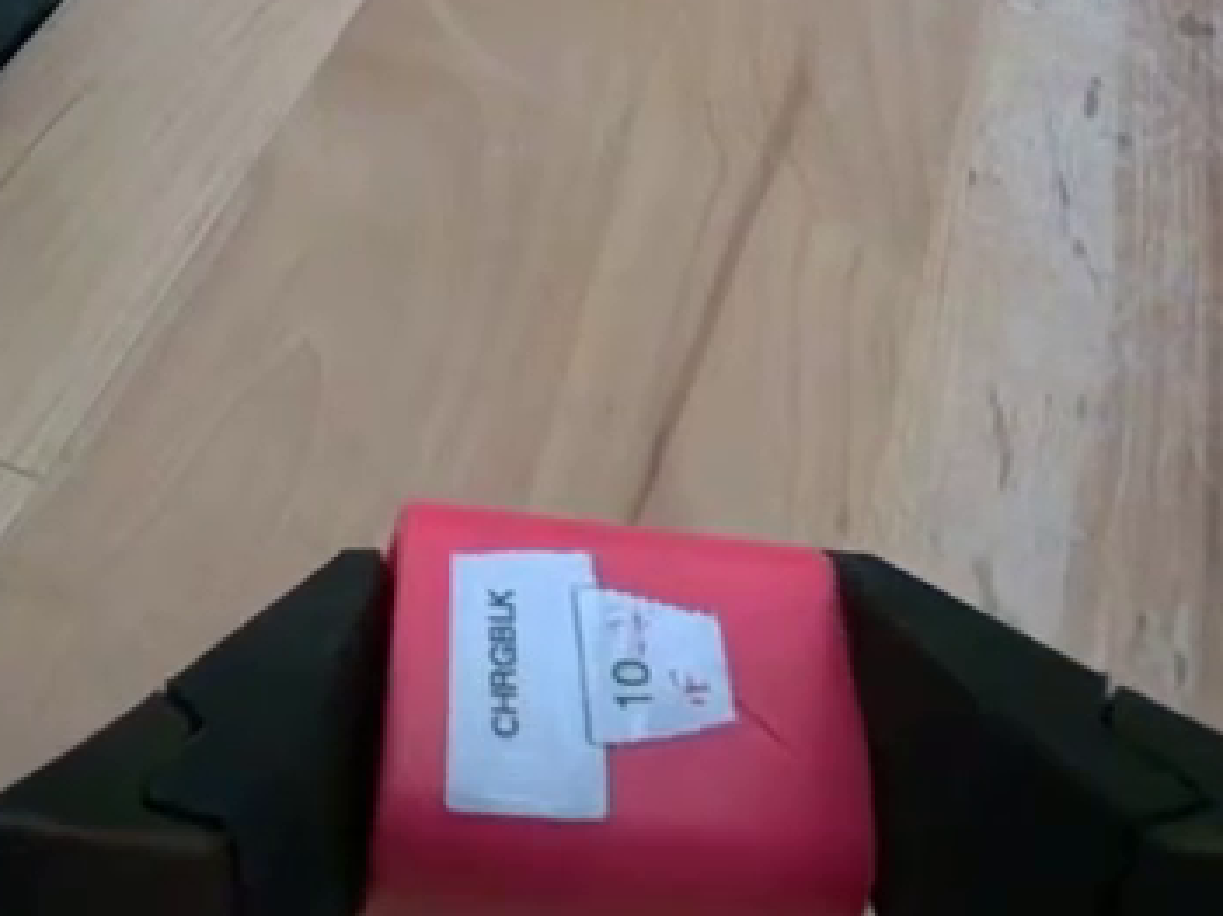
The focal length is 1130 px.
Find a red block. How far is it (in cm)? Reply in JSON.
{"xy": [625, 715], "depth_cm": 8.4}
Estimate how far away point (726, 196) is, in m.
0.150
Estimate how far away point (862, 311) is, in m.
0.141
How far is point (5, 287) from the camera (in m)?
0.141
